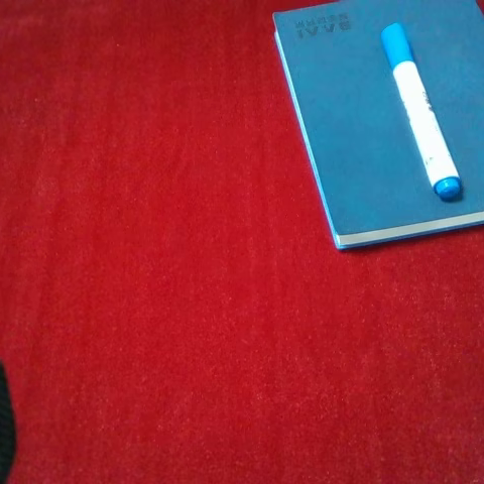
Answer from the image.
- What is the lateral distance, with direction, from the gripper tips to the blue notebook at (378, 197)? Reply in plain English.
- 8 centimetres to the right to line up with the blue notebook at (378, 197).
- Give the horizontal offset in the image from the fingertips to the pen at (443, 175). Reply in plain English.
- Something like 12 centimetres to the right.
- Quick check: fingertips to the blue notebook at (378, 197), along the approach axis, how far? Reply in plain English.
- About 27 centimetres along the axis.
- I'd like the distance from the camera to the pen at (443, 175). Reply in plain English.
- Around 38 centimetres.
